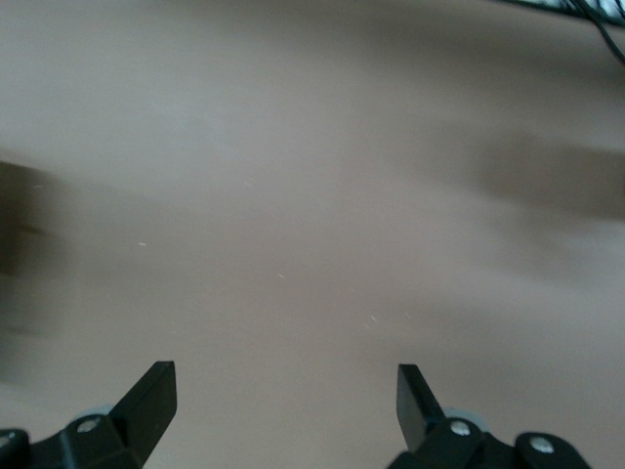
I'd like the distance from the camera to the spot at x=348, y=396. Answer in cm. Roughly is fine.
It's about 58 cm away.

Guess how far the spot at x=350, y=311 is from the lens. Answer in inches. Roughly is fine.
The depth is 23 in.

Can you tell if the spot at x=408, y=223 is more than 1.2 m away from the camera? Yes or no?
No

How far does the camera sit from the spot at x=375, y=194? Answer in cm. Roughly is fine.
Close to 56 cm.

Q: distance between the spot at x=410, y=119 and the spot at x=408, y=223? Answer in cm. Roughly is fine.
approx 15 cm

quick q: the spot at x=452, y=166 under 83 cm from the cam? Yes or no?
Yes

